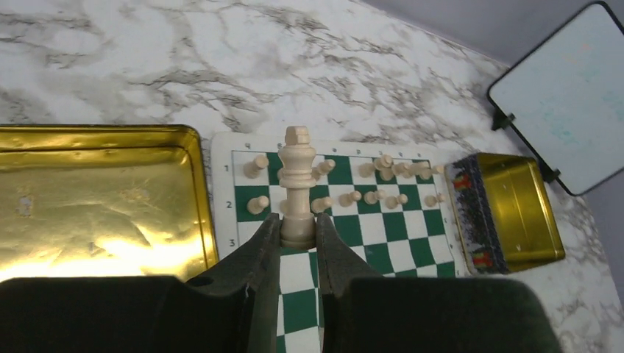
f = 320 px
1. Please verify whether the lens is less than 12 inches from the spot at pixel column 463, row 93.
no
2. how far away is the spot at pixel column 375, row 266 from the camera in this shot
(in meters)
0.376 meters
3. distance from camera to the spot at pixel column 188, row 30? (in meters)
0.345 meters
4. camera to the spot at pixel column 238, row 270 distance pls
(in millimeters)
82 millimeters
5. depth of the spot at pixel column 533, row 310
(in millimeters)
32 millimeters
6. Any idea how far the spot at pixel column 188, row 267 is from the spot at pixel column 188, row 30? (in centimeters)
25.0 centimeters
